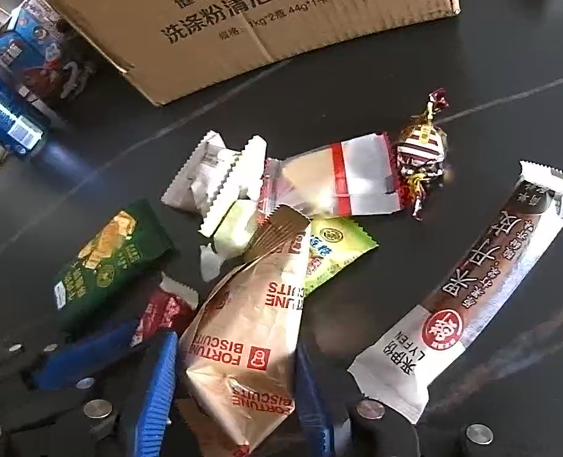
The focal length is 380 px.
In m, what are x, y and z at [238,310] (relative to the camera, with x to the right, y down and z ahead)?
(-0.012, 0.023, 0.106)

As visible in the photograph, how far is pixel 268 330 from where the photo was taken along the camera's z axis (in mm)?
104

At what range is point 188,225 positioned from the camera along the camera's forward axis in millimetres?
198

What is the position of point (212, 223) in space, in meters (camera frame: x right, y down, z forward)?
(-0.030, -0.002, 0.160)

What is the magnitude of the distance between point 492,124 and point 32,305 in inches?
12.25

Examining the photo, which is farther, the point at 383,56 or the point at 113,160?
the point at 113,160

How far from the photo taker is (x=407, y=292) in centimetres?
13.4

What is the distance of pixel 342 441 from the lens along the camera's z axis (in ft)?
0.233

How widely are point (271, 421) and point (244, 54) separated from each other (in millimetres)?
213

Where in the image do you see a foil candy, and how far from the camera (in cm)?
[423,145], 14.1 cm

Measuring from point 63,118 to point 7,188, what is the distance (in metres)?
0.113

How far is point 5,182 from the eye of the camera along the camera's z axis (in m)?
0.382

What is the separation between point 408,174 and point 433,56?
0.296ft

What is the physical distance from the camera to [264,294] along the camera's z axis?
10.6 cm

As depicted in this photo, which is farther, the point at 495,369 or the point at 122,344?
the point at 122,344

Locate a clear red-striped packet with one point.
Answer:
(331,176)

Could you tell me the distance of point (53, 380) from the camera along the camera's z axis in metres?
0.126

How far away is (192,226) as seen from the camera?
7.74 inches

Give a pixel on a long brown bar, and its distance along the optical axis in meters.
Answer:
(472, 286), 0.109 meters

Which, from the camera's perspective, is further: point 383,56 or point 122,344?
point 383,56

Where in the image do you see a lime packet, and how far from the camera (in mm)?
[331, 256], 143 mm
